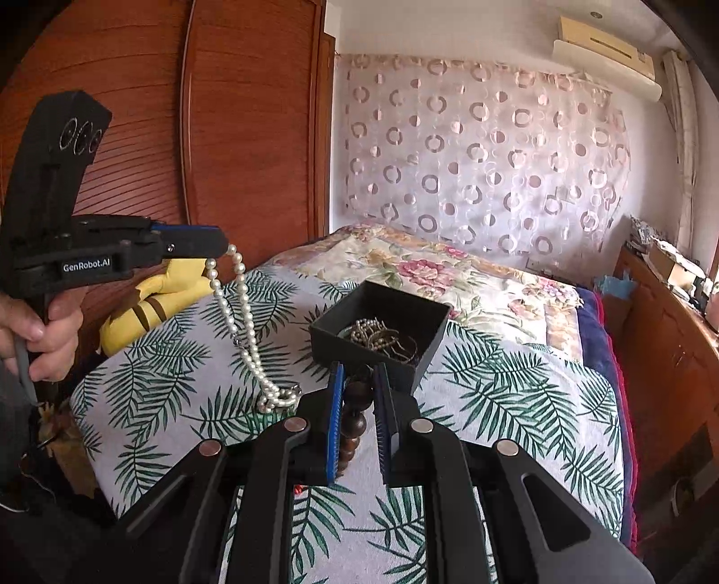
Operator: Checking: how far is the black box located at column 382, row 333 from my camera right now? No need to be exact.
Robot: 34 cm
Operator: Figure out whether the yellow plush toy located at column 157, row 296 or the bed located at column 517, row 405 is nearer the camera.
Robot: the bed
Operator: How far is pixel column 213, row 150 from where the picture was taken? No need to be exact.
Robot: 81 cm
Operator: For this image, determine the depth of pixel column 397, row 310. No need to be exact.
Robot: 37 cm
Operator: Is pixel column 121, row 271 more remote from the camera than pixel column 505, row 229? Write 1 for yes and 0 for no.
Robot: 0
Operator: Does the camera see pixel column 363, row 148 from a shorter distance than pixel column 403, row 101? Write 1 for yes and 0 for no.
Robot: 0
